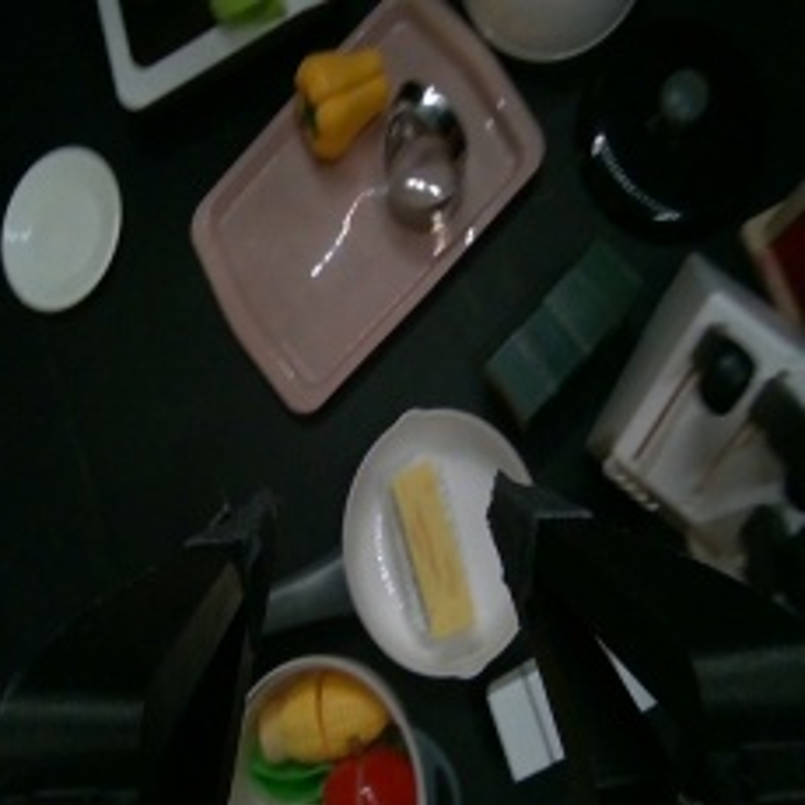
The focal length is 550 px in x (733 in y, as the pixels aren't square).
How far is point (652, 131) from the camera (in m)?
0.360
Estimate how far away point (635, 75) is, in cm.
37.0
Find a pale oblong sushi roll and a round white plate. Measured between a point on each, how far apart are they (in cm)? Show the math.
Pale oblong sushi roll: at (439, 561), depth ≈ 32.1 cm
Round white plate: at (61, 229), depth ≈ 44.2 cm
Gap across the image ≈ 34.1 cm
Depth gap = 44.2 − 32.1 = 12.1 cm
Distance = √(gap across the image² + depth gap²) = √(34.1² + 12.1²) = 36.2 cm
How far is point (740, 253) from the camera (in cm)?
34.9
